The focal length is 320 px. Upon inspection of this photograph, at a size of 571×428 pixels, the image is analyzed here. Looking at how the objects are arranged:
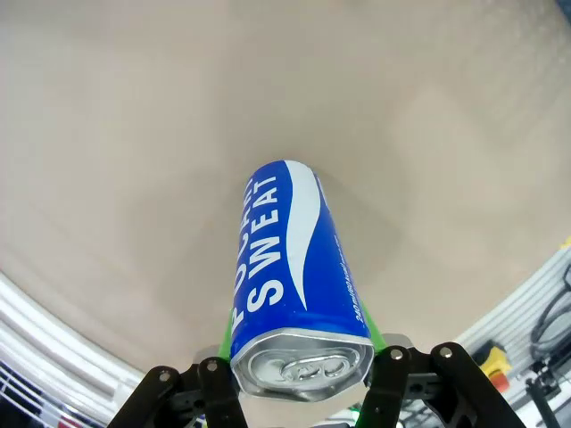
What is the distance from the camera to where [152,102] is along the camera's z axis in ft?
0.63

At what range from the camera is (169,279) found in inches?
10.38

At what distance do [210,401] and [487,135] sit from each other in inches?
9.60

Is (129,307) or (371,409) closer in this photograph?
(371,409)

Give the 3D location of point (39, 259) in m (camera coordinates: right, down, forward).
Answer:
(-0.251, 0.028, 0.251)

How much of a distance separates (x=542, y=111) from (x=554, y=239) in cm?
14.1

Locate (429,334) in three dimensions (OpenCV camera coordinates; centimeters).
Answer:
(14.7, 11.1, 31.1)

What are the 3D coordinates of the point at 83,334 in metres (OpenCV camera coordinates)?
(-0.239, 0.120, 0.304)

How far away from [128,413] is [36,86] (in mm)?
240

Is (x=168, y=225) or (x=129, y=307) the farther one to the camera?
(x=129, y=307)

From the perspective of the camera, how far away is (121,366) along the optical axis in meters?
0.32

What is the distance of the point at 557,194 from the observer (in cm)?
23.0

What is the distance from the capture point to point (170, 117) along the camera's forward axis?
0.647ft

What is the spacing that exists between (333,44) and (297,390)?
0.626ft

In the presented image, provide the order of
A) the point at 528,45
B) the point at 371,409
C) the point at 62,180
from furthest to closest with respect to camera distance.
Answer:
the point at 62,180 → the point at 528,45 → the point at 371,409

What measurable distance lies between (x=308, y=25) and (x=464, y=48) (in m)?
0.11

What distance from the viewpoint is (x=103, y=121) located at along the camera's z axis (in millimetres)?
195

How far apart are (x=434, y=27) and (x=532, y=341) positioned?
703 mm

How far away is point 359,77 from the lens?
0.19m

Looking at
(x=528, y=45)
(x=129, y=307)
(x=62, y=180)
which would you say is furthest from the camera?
(x=129, y=307)

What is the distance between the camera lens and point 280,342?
10.5 cm

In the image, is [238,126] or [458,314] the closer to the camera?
[238,126]

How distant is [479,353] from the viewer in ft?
1.81
